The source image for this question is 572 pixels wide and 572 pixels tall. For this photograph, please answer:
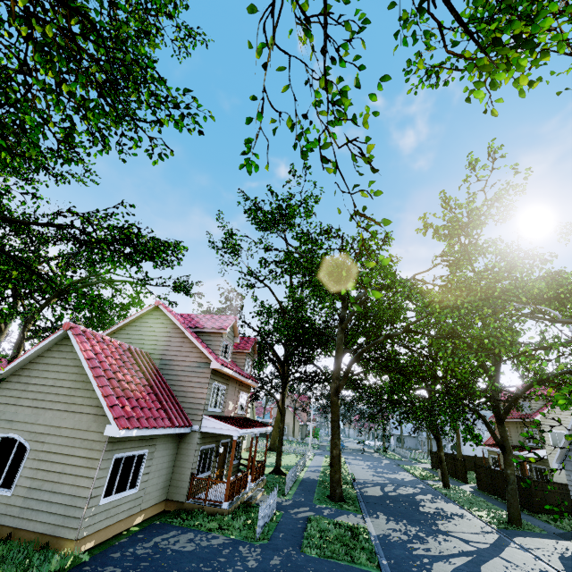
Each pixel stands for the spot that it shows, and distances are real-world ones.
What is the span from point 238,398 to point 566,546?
18.2 metres

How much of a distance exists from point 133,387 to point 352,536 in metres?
11.3

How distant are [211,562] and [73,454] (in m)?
5.49

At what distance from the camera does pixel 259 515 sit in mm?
10969

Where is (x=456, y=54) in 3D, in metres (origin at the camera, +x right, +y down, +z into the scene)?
(2.67, -3.63, 4.48)

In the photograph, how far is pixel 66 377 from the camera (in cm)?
1047

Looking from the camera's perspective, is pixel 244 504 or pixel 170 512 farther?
pixel 244 504

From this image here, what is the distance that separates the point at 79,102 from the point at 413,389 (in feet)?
76.0

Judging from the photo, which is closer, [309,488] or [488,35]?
[488,35]

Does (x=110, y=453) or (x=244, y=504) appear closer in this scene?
(x=110, y=453)

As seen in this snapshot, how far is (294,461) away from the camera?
3075 centimetres

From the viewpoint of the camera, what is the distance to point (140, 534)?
987cm

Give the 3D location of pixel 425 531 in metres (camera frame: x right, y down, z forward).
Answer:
(6.89, 12.08, 14.08)

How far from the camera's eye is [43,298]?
30531mm

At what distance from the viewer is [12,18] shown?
4305 millimetres

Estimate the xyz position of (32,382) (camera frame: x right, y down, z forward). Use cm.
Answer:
(-936, 358, 1057)

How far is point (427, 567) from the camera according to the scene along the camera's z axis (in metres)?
10.3

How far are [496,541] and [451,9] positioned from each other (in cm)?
2046

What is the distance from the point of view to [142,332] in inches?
645

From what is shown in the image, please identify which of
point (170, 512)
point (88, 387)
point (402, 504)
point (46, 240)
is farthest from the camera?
point (46, 240)

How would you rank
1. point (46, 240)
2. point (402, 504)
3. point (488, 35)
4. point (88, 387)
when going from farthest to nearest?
point (46, 240) > point (402, 504) > point (88, 387) > point (488, 35)

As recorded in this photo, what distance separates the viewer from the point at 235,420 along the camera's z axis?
53.4 ft

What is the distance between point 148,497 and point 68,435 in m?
4.36
